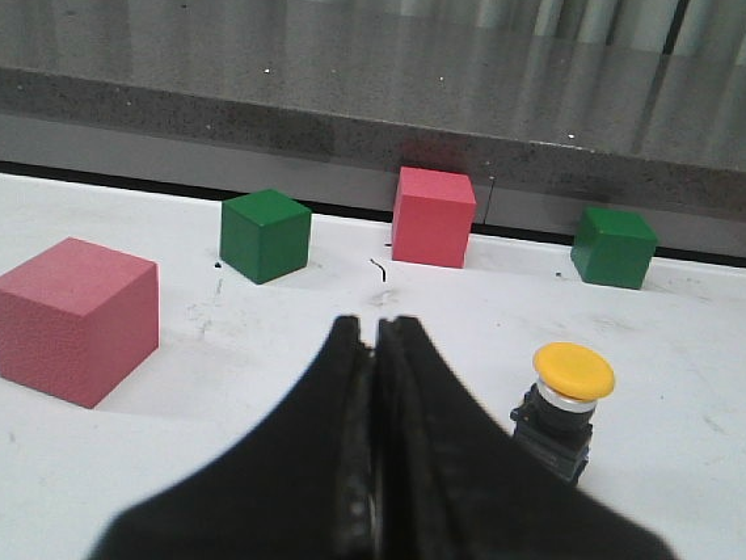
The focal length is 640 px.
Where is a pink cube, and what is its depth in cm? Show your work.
Pixel: (75, 311)
Edge pixels: (49, 392), (94, 244)
Size in pixels = √((94 - 49)² + (392 - 244)²) = 155 px
True size ≈ 8.2 cm
Depth = focal length · true size / size in pixels = 640 · 8.2 / 155 = 33.9 cm
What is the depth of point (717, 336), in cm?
49.1
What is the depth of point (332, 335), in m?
0.114
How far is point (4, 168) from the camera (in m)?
0.581
